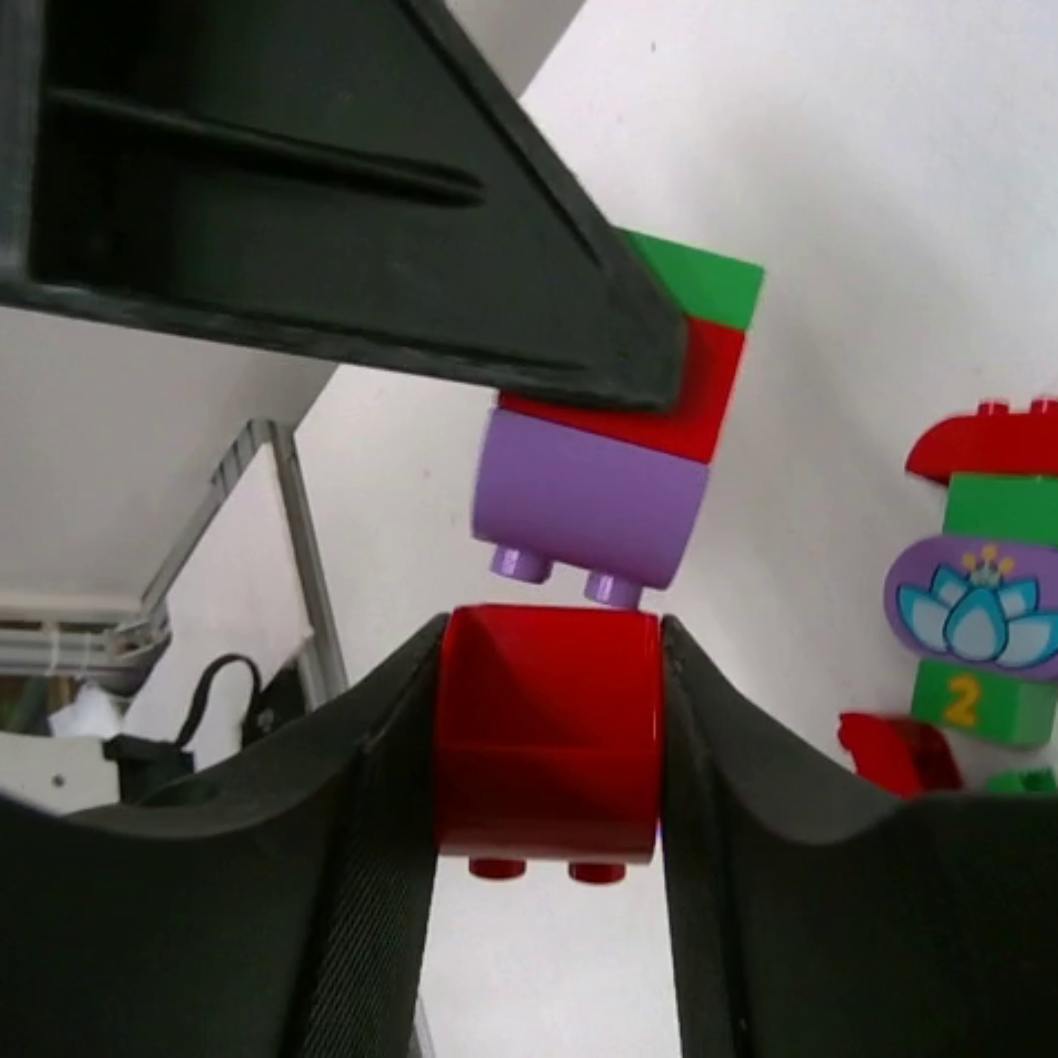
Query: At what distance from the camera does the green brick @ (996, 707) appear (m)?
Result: 0.252 metres
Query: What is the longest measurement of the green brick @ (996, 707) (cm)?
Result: 4.0 centimetres
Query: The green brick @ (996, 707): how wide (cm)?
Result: 1.8 centimetres
